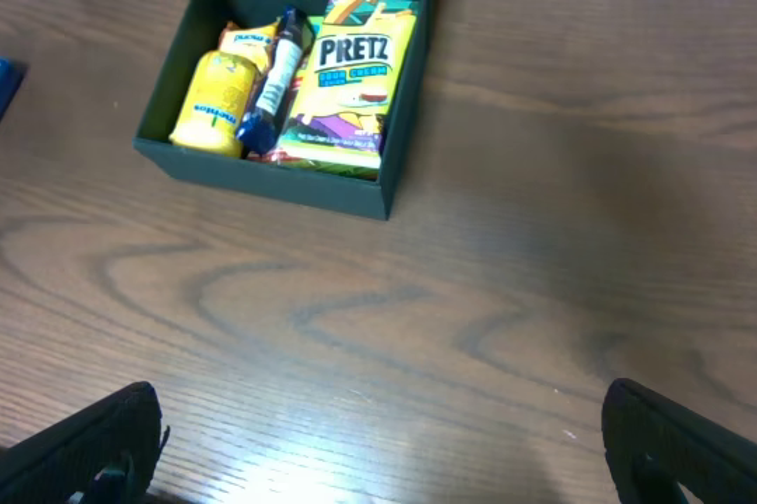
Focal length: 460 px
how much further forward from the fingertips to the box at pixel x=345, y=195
Still 10.5 inches.

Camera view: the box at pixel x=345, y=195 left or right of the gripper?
Left!

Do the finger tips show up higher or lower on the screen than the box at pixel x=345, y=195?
In the image, the finger tips appear lower than the box at pixel x=345, y=195.

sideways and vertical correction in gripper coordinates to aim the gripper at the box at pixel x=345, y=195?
Move the gripper 0.9 inches left and 1.5 inches down.

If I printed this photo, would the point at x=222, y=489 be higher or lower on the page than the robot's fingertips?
In the photo, the point at x=222, y=489 appears lower than the robot's fingertips.

